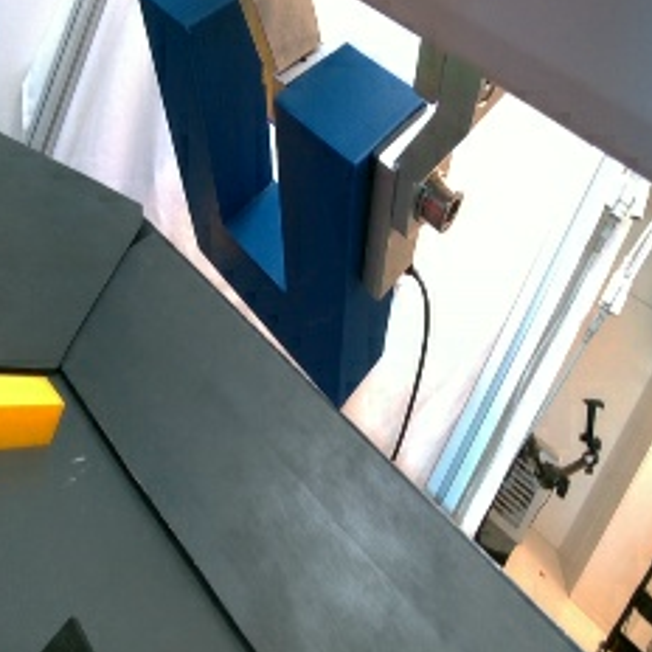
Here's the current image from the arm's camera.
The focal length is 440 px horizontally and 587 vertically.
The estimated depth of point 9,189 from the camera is 49 cm.
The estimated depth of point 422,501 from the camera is 47 cm.
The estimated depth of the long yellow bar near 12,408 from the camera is 38 cm.
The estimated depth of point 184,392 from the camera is 52 cm.
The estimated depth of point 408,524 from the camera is 46 cm.
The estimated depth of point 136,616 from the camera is 35 cm.
